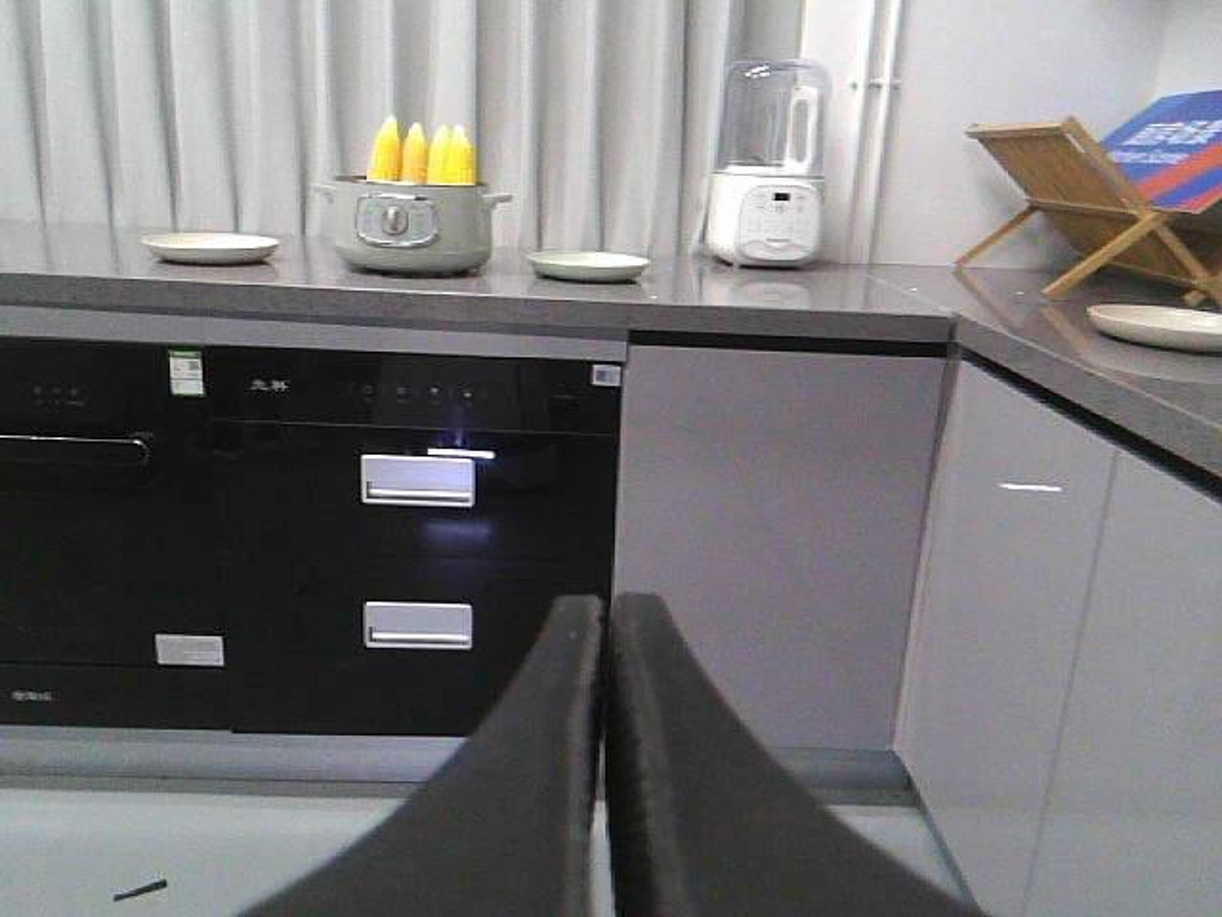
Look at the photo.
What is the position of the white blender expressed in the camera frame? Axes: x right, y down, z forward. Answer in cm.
27.3, -42.6, 169.3

